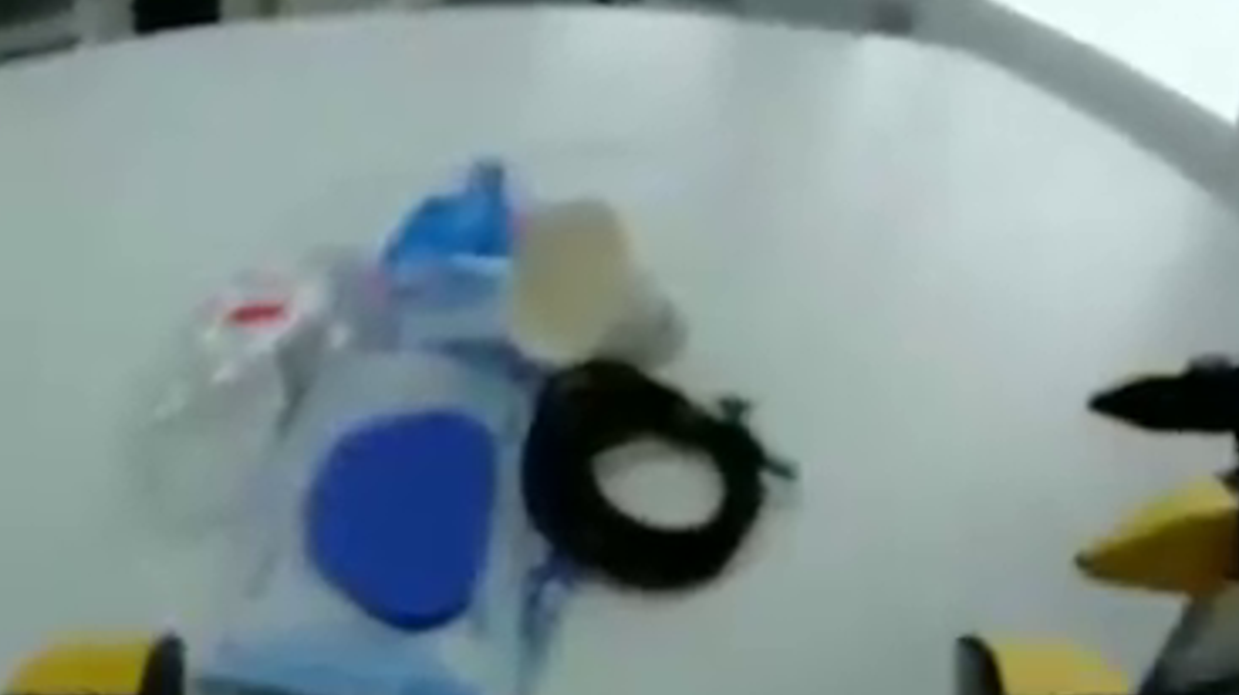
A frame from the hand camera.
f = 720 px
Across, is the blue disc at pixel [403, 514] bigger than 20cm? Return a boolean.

false

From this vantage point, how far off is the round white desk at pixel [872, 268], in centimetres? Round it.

51cm

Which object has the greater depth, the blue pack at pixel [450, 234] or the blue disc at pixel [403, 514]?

the blue pack

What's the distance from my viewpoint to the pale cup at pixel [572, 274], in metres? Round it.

0.31m

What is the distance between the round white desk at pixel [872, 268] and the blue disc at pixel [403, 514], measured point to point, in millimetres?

404mm

